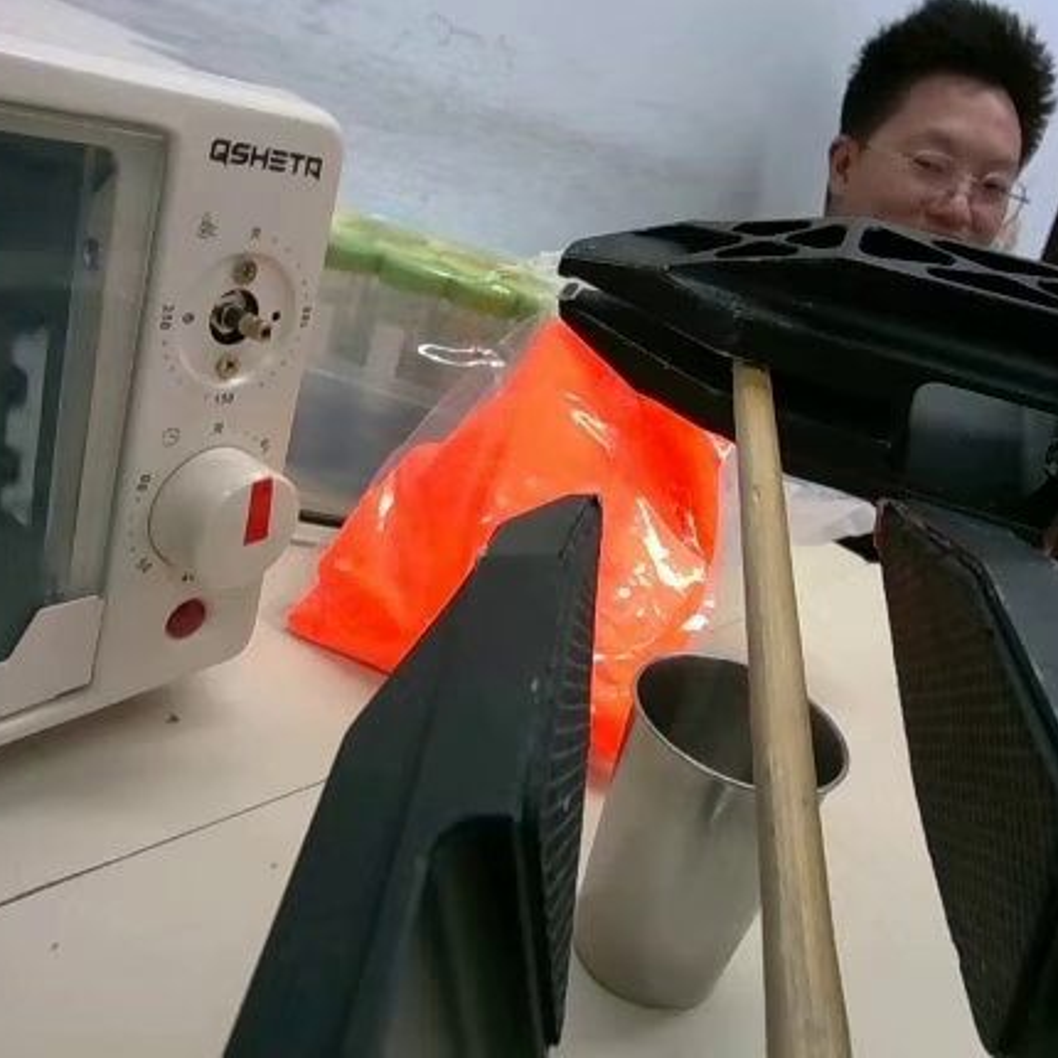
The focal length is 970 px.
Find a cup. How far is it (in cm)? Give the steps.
Pixel: (670, 886)
Edges: (641, 1002), (733, 662)
Span in the image = √((733 - 641)² + (1002 - 662)²) = 352 px
Physical span ≈ 9.7 cm
Distance from the camera = focal length · physical span / span in the image = 970 · 9.7 / 352 = 26.7 cm
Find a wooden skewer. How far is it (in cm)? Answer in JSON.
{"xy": [808, 1022], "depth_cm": 6.4}
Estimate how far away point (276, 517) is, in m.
0.269
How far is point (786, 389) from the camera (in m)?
0.117
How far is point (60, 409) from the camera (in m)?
0.227
